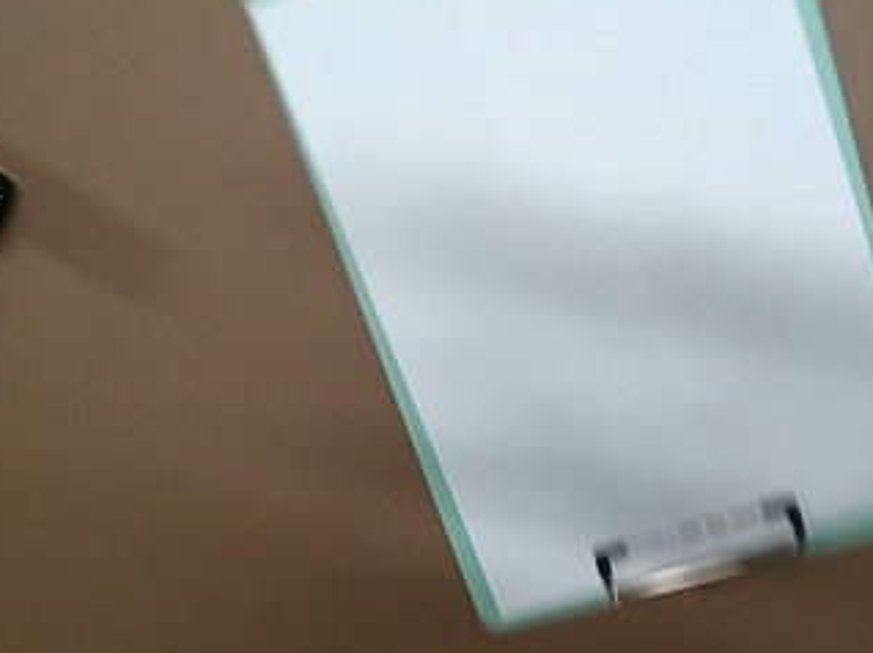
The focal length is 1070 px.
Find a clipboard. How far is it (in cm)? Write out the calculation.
Location: (558, 80)
Endpoints: (370, 325), (853, 142)
Size in pixels = √((853 − 370)² + (325 − 142)²) = 517 px
Actual size ≈ 22.0 cm
Depth = focal length × actual size / size in pixels = 1070 × 22.0 / 517 = 45.5 cm
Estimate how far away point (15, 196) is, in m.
0.486
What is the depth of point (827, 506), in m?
0.473
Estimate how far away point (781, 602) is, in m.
0.492
